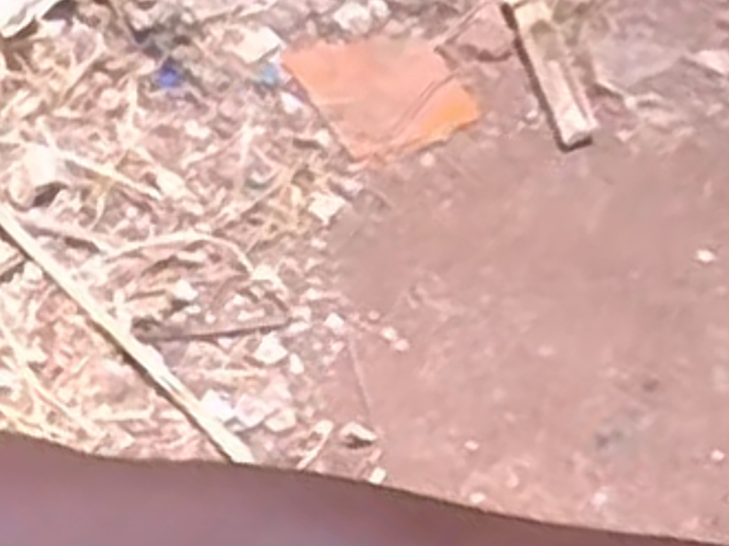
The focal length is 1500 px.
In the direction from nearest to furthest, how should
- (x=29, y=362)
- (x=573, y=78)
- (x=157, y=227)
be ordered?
(x=29, y=362) → (x=157, y=227) → (x=573, y=78)

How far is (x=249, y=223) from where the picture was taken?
1208 millimetres

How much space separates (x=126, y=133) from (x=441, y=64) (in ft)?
0.934

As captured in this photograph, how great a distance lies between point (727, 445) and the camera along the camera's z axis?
1047 millimetres

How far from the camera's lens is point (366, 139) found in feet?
4.189

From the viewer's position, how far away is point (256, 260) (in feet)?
3.868

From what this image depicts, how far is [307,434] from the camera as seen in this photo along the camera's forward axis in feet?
3.510

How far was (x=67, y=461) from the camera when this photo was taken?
42.0 centimetres

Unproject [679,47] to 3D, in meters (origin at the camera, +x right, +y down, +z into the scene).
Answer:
(0.272, -0.196, 1.359)

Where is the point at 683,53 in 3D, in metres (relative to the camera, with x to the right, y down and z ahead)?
(0.275, -0.190, 1.357)

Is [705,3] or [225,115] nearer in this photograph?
[225,115]

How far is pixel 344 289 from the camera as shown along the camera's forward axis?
1152 millimetres

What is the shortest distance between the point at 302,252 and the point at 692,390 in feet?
1.029

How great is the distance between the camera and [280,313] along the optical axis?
1.142 meters

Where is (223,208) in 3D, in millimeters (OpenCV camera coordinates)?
(-116, -54, 1231)

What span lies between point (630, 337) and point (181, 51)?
0.473 metres

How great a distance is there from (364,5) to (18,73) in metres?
0.324

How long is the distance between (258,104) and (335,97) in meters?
0.071

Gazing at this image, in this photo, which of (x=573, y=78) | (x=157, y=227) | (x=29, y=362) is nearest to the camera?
(x=29, y=362)

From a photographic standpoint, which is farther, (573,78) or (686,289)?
(573,78)

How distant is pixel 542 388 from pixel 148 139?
0.397 meters

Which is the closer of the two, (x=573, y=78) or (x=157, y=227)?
(x=157, y=227)

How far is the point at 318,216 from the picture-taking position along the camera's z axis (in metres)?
1.215
